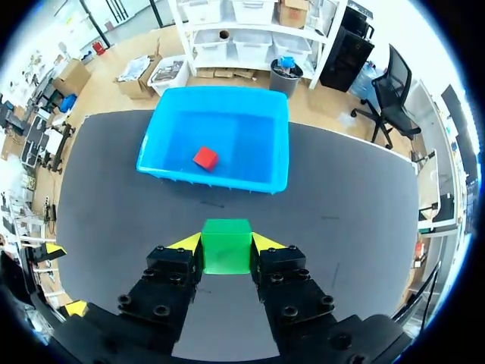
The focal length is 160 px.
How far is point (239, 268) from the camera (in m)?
0.098
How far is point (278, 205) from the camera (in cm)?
26.0
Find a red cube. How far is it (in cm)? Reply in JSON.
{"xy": [206, 157], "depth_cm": 25.5}
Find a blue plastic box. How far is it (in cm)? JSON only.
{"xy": [239, 123], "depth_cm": 29.9}
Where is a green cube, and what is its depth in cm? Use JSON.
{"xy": [226, 236], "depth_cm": 9.7}
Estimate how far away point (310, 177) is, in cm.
26.8
